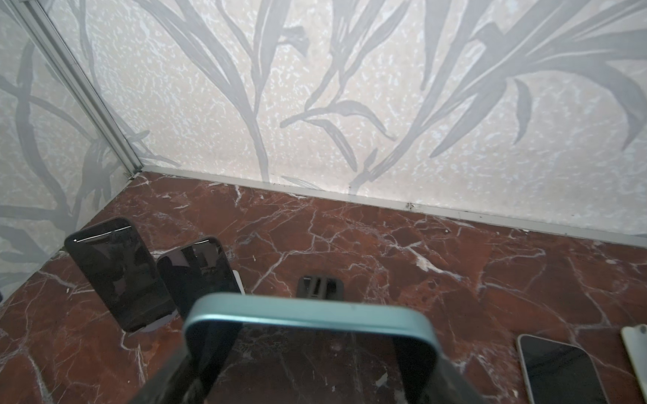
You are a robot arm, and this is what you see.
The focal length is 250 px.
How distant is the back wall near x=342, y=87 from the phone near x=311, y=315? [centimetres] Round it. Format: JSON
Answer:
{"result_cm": 40}
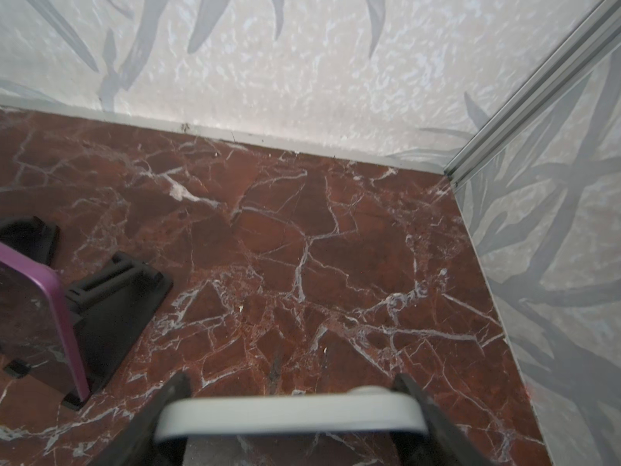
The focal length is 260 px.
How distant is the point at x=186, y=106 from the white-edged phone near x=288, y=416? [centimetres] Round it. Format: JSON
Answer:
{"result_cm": 44}
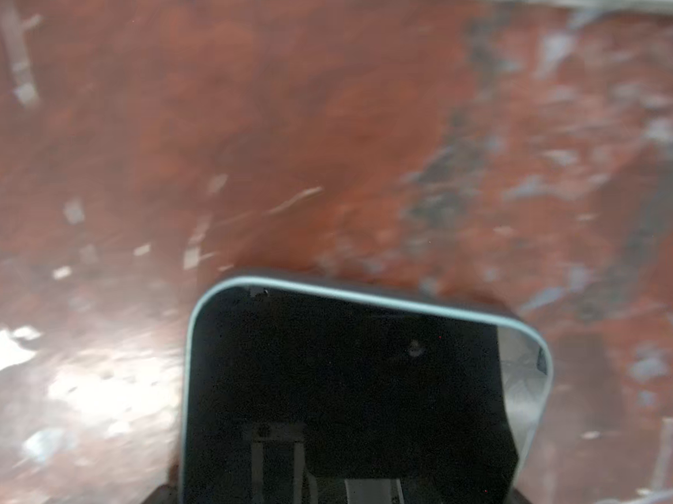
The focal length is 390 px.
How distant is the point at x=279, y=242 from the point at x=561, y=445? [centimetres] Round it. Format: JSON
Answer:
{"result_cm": 8}
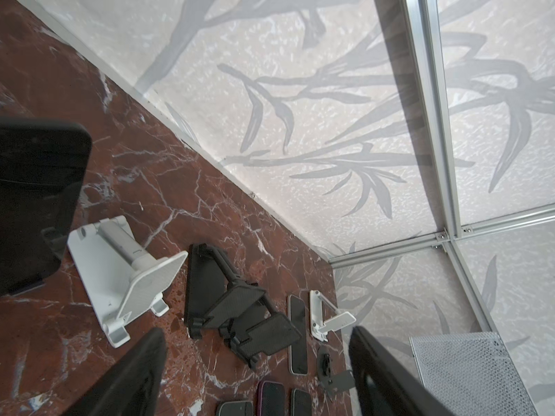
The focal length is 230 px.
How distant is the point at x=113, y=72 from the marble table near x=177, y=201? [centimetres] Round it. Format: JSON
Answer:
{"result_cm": 21}
